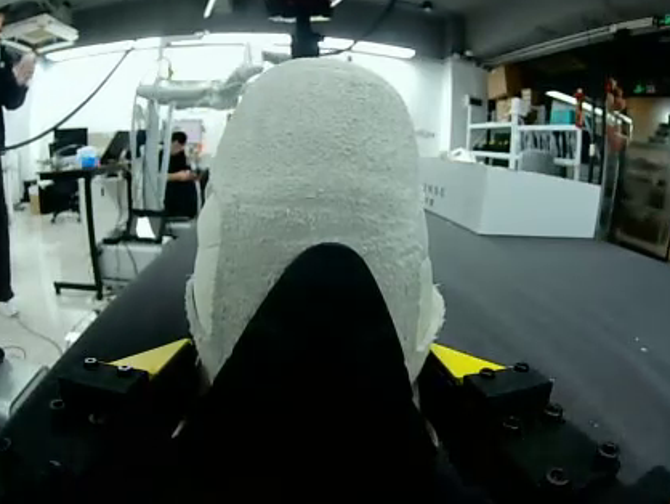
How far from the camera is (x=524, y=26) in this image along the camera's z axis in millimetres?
3100

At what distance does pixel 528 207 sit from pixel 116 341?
53.6 cm

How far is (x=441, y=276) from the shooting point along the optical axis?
0.955 ft

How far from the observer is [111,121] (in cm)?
392.7

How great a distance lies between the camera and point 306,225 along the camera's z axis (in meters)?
0.079

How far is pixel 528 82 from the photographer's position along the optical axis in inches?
152.12

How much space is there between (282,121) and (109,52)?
541.2 centimetres

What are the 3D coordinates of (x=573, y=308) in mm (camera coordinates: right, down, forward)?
(193, 49, 222)

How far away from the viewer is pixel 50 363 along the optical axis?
1.016 metres

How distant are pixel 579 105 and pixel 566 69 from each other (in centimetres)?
177.5

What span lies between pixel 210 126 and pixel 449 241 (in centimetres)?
441.7

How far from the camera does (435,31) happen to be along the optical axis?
4.248 meters

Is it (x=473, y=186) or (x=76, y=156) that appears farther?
(x=76, y=156)

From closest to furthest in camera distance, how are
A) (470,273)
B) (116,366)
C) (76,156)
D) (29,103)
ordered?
1. (116,366)
2. (470,273)
3. (76,156)
4. (29,103)

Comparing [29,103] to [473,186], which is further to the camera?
[29,103]

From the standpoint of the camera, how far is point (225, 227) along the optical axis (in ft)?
0.263

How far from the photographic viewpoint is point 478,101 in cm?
449.4

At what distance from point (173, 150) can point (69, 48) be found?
3.131m

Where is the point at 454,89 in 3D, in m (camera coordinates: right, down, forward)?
(1.839, -2.396, 4.460)

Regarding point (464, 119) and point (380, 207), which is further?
point (464, 119)

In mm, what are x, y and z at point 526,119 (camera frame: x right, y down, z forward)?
(2369, -1548, 3434)

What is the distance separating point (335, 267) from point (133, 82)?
534.6cm

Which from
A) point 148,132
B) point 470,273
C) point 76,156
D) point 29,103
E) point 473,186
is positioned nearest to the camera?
point 470,273
